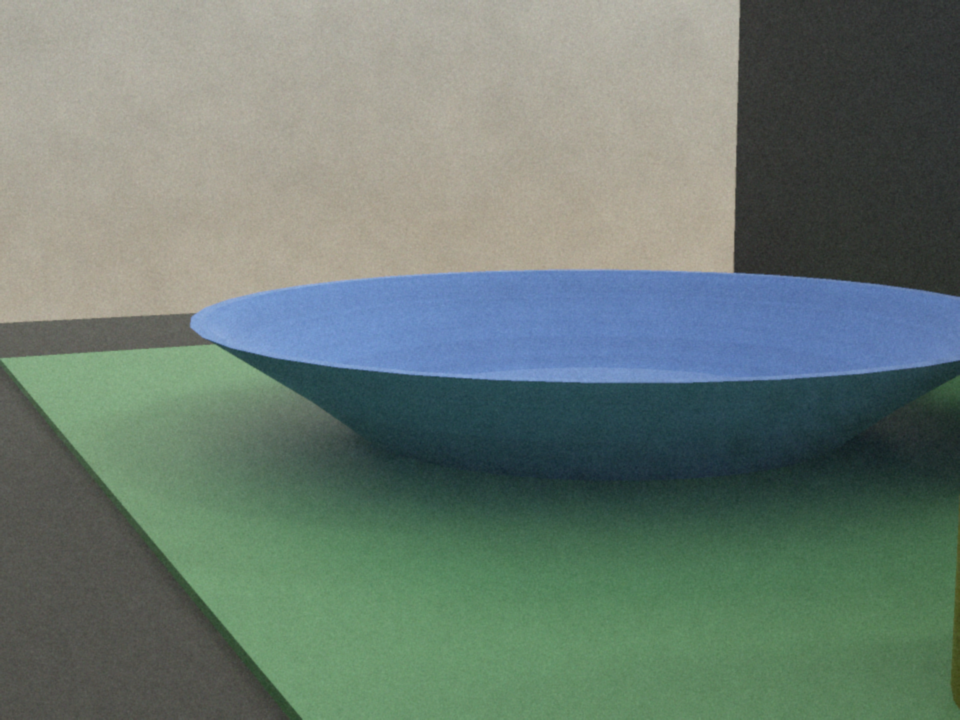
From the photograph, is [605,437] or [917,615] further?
[605,437]

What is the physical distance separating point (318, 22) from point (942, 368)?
0.530 meters

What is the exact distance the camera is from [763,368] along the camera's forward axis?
367 millimetres

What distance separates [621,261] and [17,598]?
0.625 m

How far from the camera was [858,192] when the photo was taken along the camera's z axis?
1.556 ft

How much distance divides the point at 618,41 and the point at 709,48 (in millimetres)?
54

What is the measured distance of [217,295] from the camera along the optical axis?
0.747 m

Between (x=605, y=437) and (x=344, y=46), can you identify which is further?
(x=344, y=46)

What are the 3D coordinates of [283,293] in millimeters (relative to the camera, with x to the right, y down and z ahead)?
(-47, -16, 369)

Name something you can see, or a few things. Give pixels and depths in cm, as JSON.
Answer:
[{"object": "plate", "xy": [598, 345], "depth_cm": 39.1}]

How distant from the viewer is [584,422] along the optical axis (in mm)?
261

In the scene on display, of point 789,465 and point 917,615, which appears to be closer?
point 917,615

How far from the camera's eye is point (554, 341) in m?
0.392

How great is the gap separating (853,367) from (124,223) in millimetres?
458

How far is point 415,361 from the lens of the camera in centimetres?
37.1

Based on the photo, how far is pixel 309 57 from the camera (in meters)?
0.746

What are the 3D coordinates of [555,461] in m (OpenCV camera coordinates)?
(0.014, 0.018, 0.278)

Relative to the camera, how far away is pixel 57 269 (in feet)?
2.355
